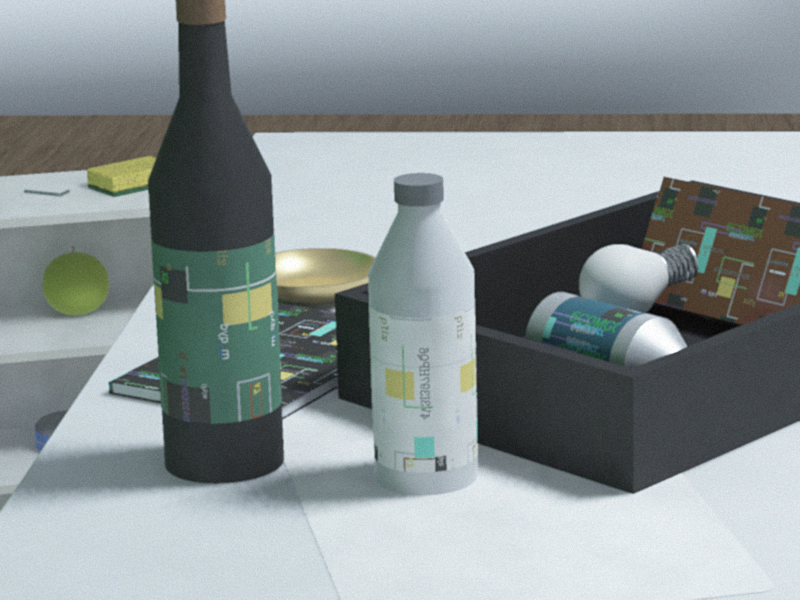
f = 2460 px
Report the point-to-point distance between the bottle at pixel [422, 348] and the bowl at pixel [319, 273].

0.47 m

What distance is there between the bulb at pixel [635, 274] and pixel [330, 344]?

0.23 m

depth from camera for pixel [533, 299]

1.77 m

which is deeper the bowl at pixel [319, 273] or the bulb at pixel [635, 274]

the bowl

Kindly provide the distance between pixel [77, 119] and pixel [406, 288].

4.95 m

